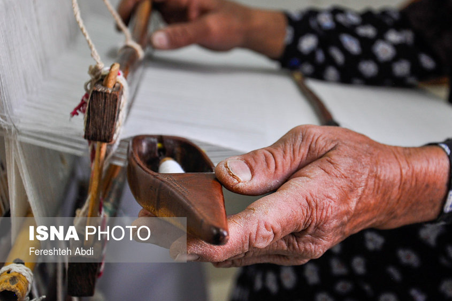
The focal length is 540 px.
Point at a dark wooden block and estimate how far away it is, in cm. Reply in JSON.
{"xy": [102, 113], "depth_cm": 37.7}
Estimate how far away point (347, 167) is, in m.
0.40
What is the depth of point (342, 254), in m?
0.64
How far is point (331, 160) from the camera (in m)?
0.39
